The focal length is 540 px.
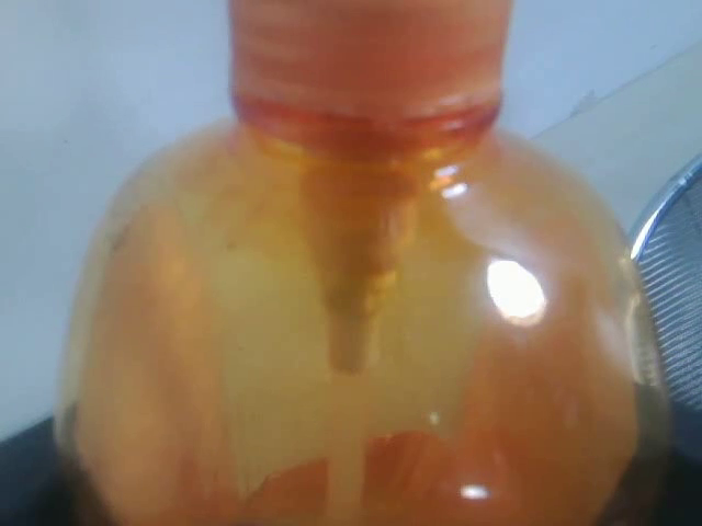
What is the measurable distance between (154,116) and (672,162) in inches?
12.51

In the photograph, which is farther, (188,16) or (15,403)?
(15,403)

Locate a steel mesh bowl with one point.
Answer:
(671, 308)

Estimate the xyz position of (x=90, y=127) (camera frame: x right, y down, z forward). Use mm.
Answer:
(-154, -66, 325)

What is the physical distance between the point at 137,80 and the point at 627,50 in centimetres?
33.0

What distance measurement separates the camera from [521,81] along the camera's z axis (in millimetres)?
381

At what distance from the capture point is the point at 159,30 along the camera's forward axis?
31.0 cm

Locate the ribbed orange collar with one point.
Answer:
(366,55)

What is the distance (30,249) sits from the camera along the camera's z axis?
1.137ft

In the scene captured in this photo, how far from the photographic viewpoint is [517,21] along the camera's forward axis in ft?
1.170

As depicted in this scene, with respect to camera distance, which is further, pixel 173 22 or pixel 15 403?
pixel 15 403

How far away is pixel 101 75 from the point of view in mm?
313

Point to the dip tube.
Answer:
(351, 319)

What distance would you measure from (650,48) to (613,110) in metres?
0.049

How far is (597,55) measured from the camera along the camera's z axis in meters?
0.381

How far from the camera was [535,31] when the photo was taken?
0.362 meters

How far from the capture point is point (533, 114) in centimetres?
39.8

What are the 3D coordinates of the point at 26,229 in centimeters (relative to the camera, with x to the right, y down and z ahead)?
(-20.1, -0.6, 34.1)

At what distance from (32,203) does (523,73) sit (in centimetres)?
33.2
